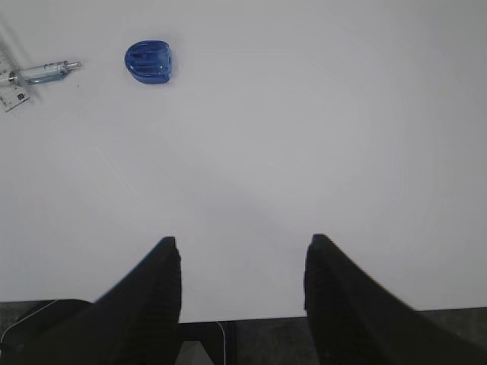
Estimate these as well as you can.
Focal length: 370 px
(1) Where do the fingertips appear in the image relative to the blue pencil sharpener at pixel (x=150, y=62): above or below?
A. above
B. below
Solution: B
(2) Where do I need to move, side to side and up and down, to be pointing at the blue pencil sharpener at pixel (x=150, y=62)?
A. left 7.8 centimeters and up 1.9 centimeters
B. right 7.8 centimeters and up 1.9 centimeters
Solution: A
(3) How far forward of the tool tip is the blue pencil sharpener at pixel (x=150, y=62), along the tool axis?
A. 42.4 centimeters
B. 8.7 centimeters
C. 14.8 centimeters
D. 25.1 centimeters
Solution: D
